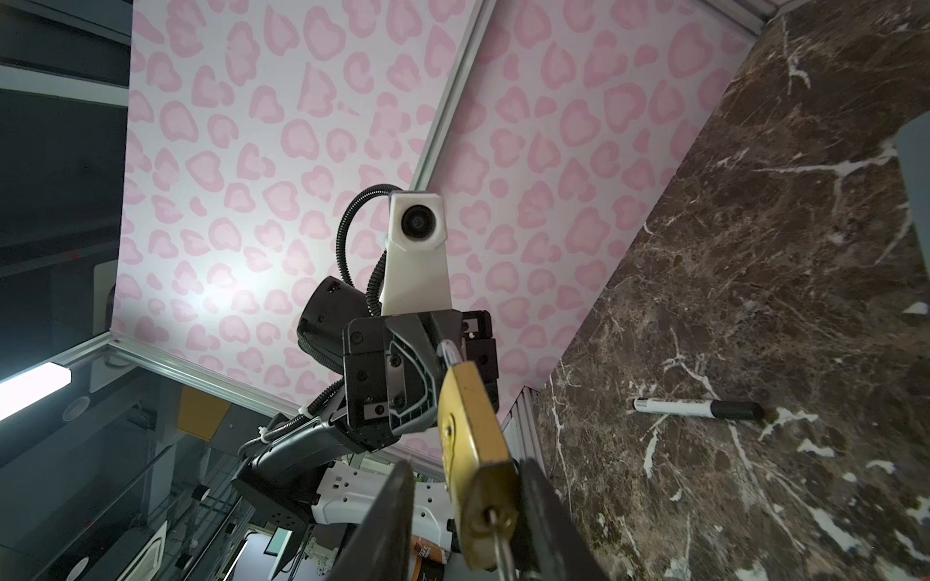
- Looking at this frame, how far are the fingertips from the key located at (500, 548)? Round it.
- ~2 centimetres.
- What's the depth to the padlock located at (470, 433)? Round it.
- ~9 centimetres.
